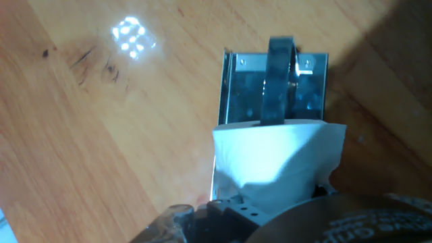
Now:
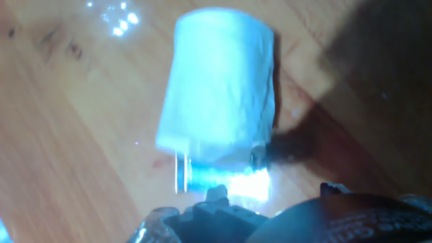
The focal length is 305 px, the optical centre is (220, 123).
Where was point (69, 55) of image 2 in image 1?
[105, 76]
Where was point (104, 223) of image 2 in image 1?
out of view
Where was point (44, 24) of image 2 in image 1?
[79, 44]
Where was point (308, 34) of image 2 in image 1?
[373, 50]
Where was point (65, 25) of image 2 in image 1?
[102, 45]
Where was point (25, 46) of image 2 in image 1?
[58, 67]
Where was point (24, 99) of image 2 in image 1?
[56, 124]
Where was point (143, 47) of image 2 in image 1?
[185, 67]
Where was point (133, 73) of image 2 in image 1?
[174, 95]
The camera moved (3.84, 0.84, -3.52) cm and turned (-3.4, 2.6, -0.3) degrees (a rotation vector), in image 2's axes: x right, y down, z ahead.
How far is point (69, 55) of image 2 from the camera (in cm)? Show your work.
In image 1: (105, 76)
Lens distortion: small
Without the rotation = (105, 76) rotated by (3.4, -2.6, 0.3) degrees = (88, 56)
Shift in x = 88 - 69 = 19 px
Pixels from centre = 88 - 220 = -132 px
Depth = (focal length × move right - pixels from centre × move ahead) / shift = (305 × 3.84 - (-132) × (-3.52)) / 19 = (1171.2 - 464.64) / 19 = 706.56 / 19 = 37.2 cm
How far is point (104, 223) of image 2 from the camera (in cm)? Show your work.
In image 1: out of view, so can't triangulate
Depth by eye ≈ 36.5 cm
